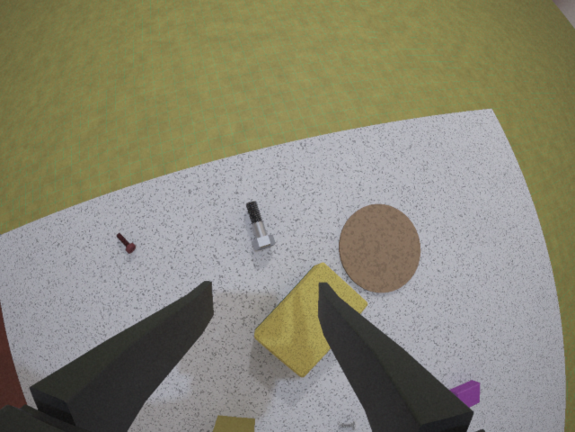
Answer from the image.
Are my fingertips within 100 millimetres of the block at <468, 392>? No.
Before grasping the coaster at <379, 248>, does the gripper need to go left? No.
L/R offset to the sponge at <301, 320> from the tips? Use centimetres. Close to 2.5 centimetres to the right.
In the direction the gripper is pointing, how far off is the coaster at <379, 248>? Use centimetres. 14.3 centimetres along the approach axis.
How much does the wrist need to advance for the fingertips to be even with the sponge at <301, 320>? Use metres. About 0.086 metres.
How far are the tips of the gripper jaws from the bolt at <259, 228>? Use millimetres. Approximately 131 millimetres.
